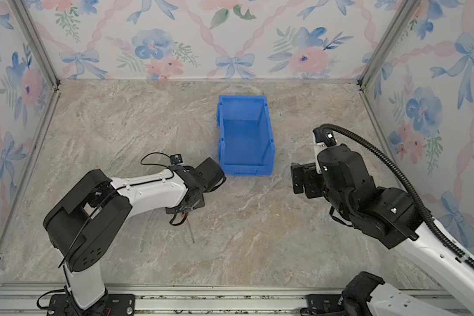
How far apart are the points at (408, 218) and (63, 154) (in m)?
0.909
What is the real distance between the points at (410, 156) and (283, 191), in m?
0.429
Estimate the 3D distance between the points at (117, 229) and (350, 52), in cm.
103.3
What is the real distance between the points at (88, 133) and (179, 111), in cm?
31.7
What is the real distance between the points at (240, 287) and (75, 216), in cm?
50.8
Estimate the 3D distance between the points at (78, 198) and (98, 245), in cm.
7.7
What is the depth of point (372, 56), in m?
1.162
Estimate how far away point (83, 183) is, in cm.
50.8
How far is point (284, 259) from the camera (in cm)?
83.4
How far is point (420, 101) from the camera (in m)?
0.971
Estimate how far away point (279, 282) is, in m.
0.800
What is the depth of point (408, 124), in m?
1.021
